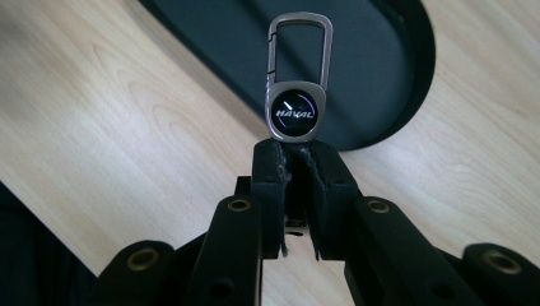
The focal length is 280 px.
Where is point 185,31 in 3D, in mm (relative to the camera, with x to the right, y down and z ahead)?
(-73, -105, 239)

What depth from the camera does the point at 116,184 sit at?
0.237 meters

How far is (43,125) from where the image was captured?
23.8 cm

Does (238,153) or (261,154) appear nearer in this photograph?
(261,154)

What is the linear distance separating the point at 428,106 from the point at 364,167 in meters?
0.079

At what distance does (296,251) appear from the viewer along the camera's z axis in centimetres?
23.7

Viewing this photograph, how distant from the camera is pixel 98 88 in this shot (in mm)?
239

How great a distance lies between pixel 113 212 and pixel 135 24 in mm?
164

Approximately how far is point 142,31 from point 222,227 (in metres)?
0.237

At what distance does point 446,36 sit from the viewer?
0.801 ft

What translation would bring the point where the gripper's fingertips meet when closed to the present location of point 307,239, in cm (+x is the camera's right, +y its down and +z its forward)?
(2.4, 6.7, 12.5)

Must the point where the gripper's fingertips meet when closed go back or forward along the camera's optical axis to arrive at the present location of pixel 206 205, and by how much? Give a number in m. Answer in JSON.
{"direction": "forward", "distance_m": 0.125}

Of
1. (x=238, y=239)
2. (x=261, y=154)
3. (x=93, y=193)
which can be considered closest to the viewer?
(x=238, y=239)

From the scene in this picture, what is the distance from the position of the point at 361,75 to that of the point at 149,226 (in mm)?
223

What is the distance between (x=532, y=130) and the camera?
244 mm

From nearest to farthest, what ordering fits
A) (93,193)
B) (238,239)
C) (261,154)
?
1. (238,239)
2. (261,154)
3. (93,193)

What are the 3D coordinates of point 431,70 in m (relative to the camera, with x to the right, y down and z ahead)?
(0.127, -0.064, 0.215)

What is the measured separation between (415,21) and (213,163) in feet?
0.672

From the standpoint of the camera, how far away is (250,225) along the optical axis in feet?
0.215

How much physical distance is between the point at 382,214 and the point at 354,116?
182 millimetres

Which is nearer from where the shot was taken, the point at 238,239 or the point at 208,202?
the point at 238,239

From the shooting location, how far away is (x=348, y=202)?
7.7 centimetres

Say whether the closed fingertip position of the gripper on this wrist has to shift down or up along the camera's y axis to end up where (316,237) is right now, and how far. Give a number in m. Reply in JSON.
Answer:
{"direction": "down", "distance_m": 0.019}

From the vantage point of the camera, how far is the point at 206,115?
0.785 feet

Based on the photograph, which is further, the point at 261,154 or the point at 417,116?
the point at 417,116

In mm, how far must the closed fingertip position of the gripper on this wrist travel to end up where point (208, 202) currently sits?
144

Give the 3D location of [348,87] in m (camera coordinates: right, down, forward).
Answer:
(0.068, -0.057, 0.239)
